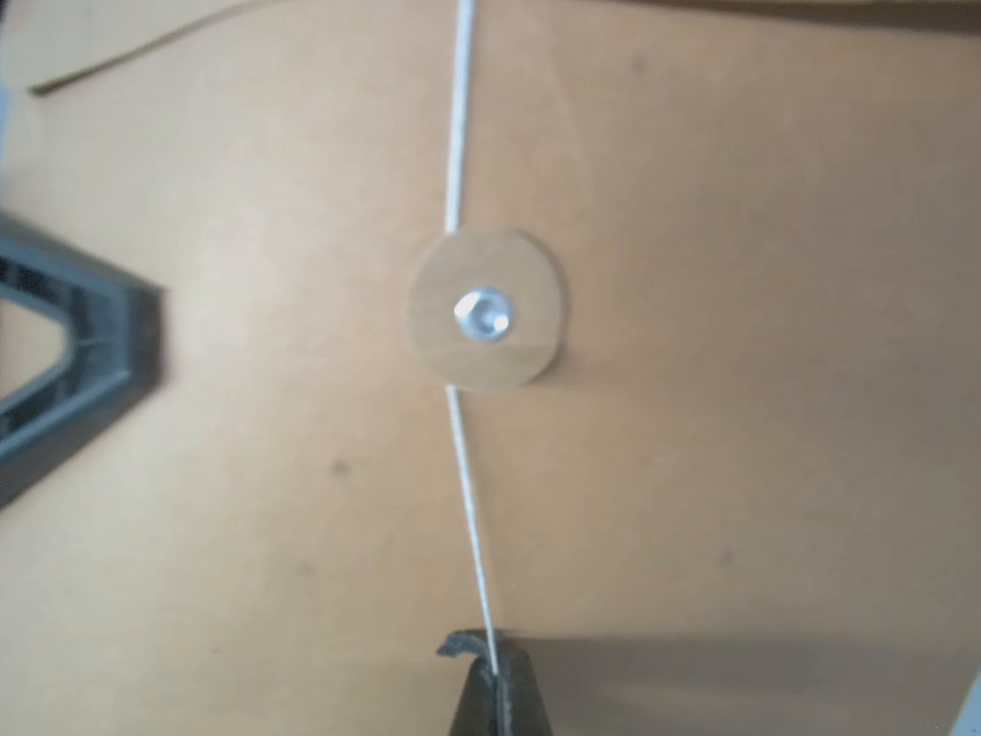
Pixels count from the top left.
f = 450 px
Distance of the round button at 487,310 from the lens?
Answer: 7.8 centimeters
